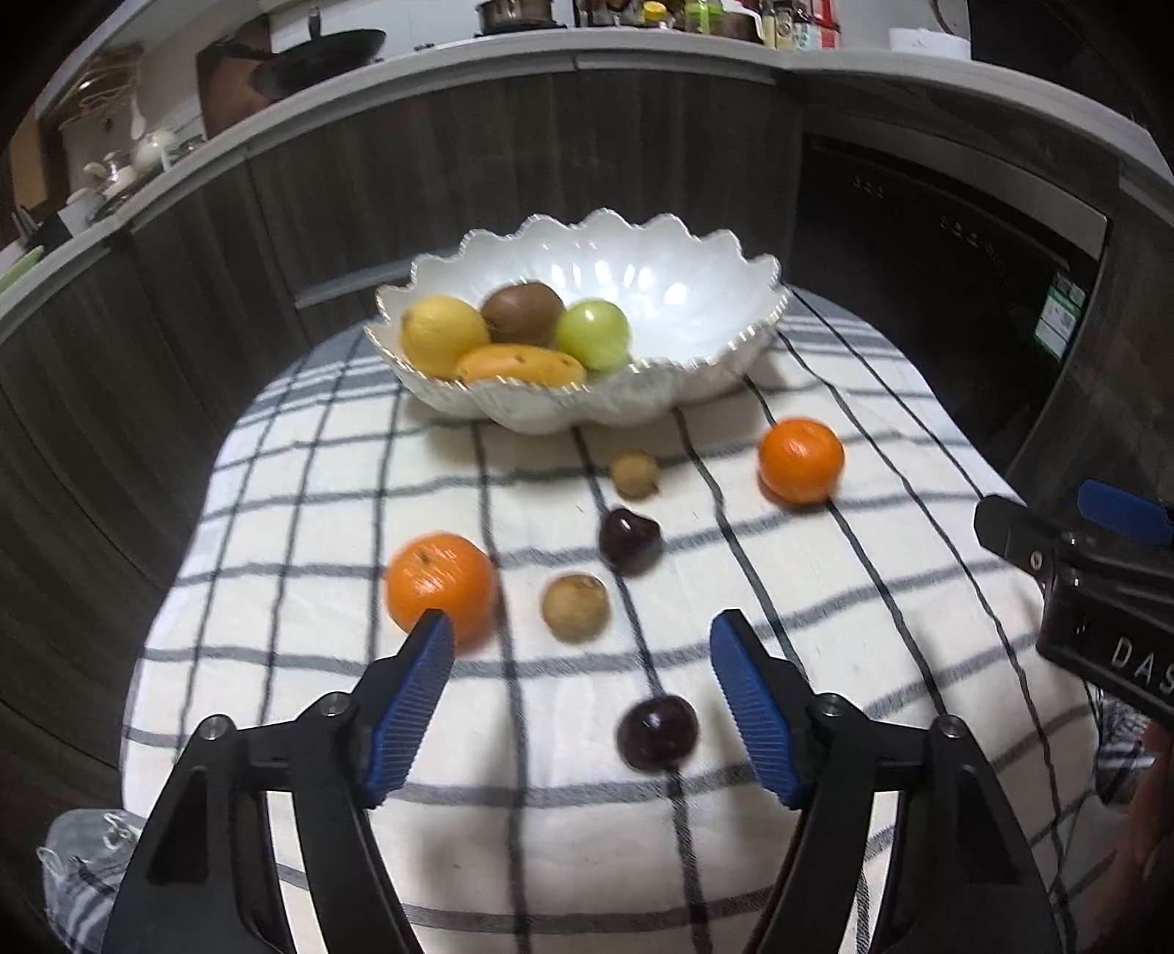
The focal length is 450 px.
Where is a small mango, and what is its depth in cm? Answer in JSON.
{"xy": [522, 364], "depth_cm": 23.7}
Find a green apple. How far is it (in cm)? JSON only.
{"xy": [593, 335], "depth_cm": 26.3}
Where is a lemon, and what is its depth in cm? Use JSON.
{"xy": [441, 335], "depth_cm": 24.7}
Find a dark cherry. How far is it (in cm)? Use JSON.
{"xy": [629, 540], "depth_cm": 19.1}
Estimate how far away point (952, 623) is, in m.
0.160
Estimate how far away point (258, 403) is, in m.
0.336
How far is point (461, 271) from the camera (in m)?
0.347
